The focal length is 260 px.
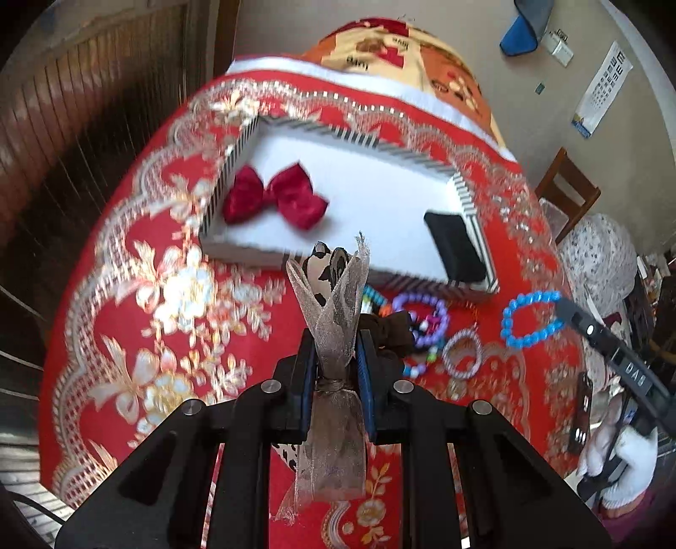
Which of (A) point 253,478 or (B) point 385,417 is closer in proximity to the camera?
(A) point 253,478

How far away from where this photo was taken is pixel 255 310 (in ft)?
0.734

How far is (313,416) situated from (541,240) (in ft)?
2.005

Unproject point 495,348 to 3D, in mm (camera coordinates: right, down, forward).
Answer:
(205, 91, 278)

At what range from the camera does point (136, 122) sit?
344 millimetres

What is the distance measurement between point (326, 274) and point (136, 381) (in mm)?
196

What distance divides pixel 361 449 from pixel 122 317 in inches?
9.04

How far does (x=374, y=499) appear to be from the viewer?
16.8cm

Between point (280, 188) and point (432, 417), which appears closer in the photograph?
point (432, 417)

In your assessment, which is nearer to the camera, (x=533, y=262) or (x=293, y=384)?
(x=293, y=384)

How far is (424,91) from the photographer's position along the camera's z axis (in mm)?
434

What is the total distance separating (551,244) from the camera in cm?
45.7

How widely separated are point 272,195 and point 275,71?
1.074 ft

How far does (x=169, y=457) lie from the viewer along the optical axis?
0.048 m

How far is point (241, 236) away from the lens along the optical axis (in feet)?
0.820

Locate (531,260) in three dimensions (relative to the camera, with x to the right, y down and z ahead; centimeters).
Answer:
(37.9, -3.1, 39.7)

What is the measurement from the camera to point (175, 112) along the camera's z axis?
316 millimetres

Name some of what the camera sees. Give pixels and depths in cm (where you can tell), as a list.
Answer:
- purple bead bracelet (423, 321)
- wooden chair (566, 186)
- brown scrunchie (393, 330): 14.0 cm
- gauzy leopard-print bow (338, 292): 10.2 cm
